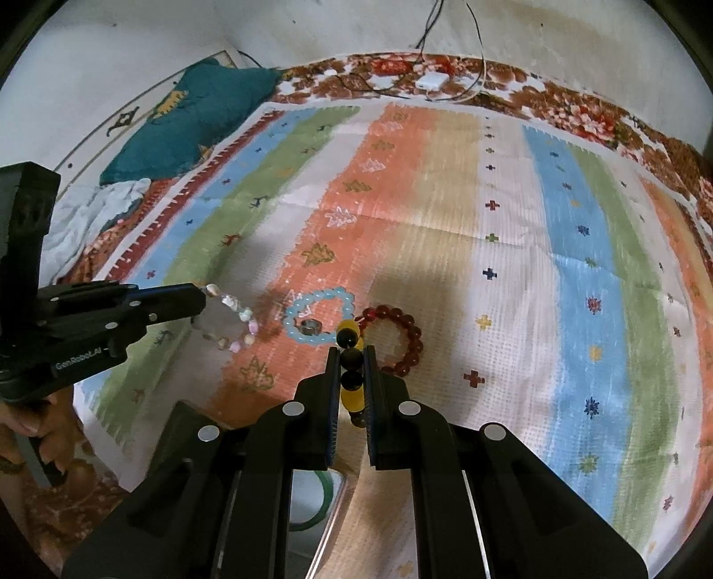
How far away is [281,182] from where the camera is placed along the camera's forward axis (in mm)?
413

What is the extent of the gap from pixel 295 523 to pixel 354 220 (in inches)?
13.20

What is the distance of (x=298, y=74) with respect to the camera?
740 mm

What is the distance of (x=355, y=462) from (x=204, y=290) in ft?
0.57

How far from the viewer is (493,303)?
249 mm

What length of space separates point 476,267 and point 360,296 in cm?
12.8

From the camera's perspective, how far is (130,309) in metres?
0.11

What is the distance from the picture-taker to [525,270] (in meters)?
0.26

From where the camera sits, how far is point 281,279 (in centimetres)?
30.2

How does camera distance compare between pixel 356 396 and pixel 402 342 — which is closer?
pixel 356 396

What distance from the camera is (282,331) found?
26.5 centimetres

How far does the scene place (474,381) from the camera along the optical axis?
0.21m

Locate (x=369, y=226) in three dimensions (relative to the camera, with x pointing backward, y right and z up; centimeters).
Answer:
(-32.8, 1.8, 7.9)

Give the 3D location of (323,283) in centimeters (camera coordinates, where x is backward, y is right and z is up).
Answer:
(-29.1, -3.4, 1.0)

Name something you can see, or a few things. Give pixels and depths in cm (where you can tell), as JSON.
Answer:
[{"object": "pale pearly bracelet", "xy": [232, 323]}, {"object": "small metal ring", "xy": [310, 326]}, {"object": "teal cushion", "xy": [187, 120], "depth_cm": 53.0}]

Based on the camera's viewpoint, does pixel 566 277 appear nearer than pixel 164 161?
Yes

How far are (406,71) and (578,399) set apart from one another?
926 mm

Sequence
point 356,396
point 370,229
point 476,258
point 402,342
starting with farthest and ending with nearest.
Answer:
point 370,229 → point 476,258 → point 402,342 → point 356,396
